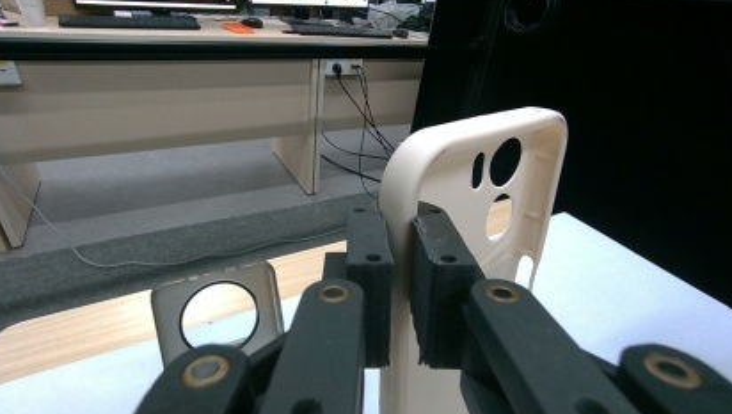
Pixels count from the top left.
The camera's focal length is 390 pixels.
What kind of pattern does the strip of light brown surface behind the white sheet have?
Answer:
A wood grain pattern
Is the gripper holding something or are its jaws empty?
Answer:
The gripper is holding something between its jaws.
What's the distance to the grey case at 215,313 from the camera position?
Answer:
~44 centimetres.
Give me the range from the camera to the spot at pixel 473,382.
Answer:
~7 centimetres.
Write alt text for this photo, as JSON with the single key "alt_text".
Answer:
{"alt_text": "A black robot gripper holds a cream phone case upright over a table, with a grey case behind it and office desks in the background."}
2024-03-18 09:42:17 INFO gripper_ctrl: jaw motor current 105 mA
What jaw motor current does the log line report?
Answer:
105 mA
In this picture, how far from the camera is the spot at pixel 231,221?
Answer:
~170 centimetres.
